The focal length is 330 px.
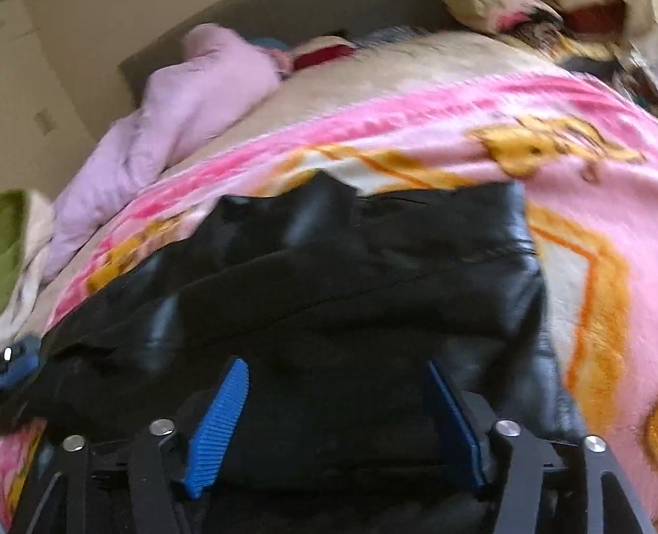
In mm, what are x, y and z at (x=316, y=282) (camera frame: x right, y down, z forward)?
(-7, 9, 193)

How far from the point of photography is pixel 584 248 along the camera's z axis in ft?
0.592

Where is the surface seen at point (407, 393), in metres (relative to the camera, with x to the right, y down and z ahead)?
(0.038, 0.062, 0.147)

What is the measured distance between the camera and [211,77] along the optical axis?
76.6cm

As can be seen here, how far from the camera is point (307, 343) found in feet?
0.587

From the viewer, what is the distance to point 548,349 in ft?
0.419

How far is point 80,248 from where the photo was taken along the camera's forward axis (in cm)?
69.1

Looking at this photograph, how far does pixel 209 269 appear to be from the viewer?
27.9 centimetres

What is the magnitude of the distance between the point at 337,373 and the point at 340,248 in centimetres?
7.7

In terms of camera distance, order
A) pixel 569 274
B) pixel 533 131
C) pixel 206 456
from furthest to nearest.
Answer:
1. pixel 533 131
2. pixel 569 274
3. pixel 206 456

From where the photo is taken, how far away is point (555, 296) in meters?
0.170

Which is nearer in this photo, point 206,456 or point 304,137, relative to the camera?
point 206,456

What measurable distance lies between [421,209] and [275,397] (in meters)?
0.150

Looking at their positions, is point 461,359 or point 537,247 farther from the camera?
point 537,247

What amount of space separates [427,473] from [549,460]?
7.7 cm

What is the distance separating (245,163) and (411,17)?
1.519 metres

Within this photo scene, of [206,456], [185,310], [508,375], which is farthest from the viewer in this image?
[185,310]

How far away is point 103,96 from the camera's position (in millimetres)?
1823

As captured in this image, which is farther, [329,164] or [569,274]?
[329,164]

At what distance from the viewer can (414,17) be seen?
1.301m

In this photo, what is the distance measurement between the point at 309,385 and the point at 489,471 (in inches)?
4.73

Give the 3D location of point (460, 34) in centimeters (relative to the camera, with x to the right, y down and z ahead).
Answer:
(55.9, -101.7, 105.3)

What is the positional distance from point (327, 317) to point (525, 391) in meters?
0.111
